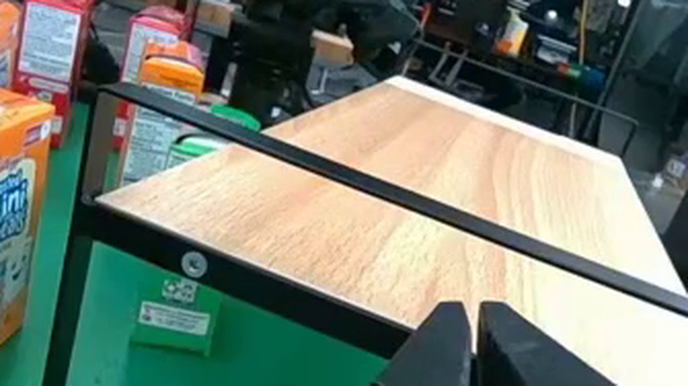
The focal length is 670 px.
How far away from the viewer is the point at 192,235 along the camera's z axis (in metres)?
0.186

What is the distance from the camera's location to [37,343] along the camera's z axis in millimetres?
331

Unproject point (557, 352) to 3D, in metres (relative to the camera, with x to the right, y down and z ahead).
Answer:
(0.027, 0.020, 0.082)

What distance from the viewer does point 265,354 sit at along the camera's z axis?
370 millimetres

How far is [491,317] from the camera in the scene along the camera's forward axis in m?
0.096

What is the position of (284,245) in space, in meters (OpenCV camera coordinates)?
(-0.016, 0.015, 0.193)

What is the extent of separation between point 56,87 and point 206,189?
0.420m

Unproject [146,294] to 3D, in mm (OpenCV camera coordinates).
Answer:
(-106, 55, 374)

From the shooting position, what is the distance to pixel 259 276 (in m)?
0.180

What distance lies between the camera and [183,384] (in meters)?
0.325

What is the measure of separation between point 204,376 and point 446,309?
258mm

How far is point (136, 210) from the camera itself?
0.190 meters

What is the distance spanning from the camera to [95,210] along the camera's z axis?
7.45 inches

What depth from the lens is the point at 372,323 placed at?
0.567ft
